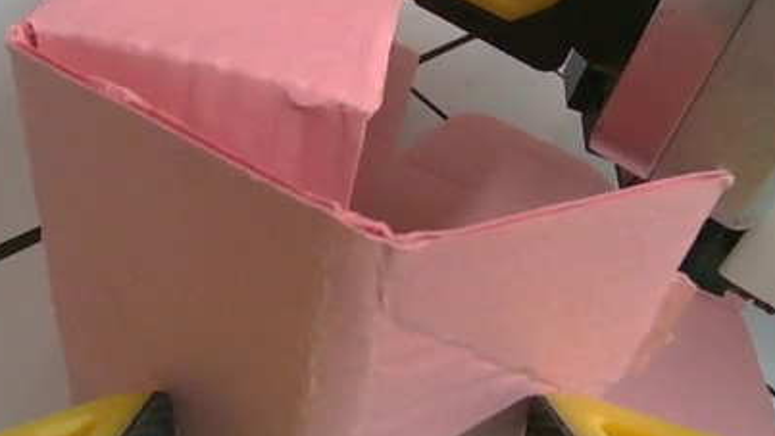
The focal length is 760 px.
EE vertical move in image to aim at the pink paper box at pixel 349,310: up
the pink paper box observed depth: 0.068m
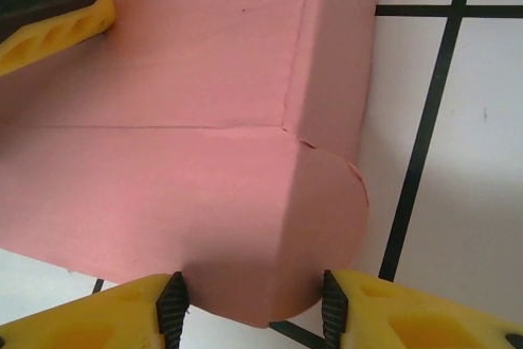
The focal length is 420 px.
EE vertical move in image to aim at the pink paper box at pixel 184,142: up
the pink paper box observed depth: 0.104m
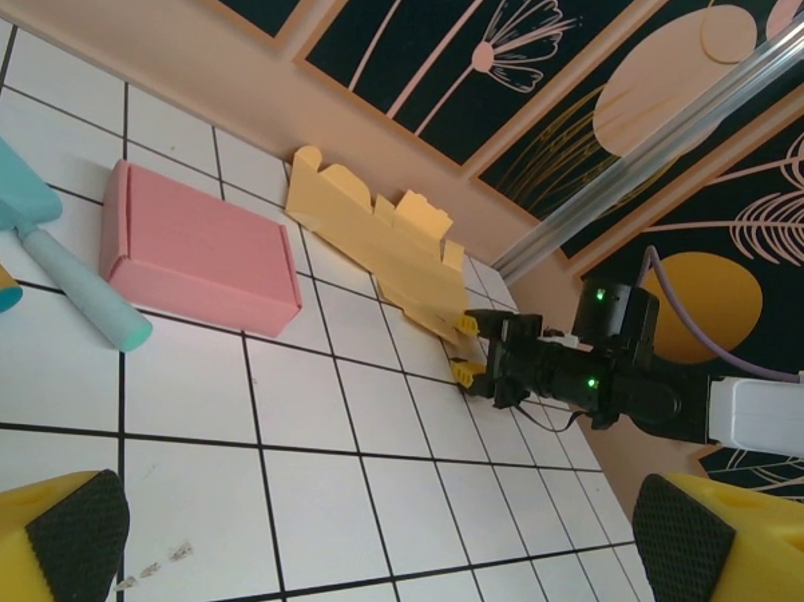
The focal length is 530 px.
the pink box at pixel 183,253 observed depth: 0.391m
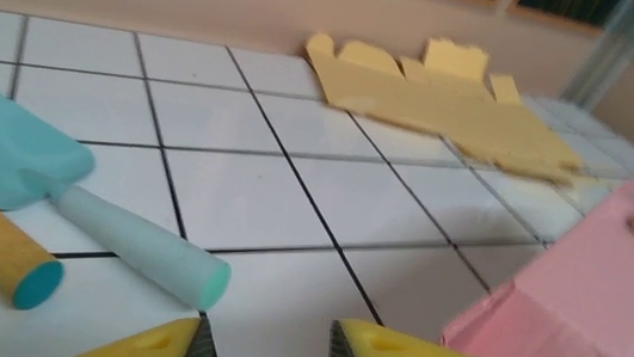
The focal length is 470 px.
the pink paper box at pixel 565,324 observed depth: 0.152m
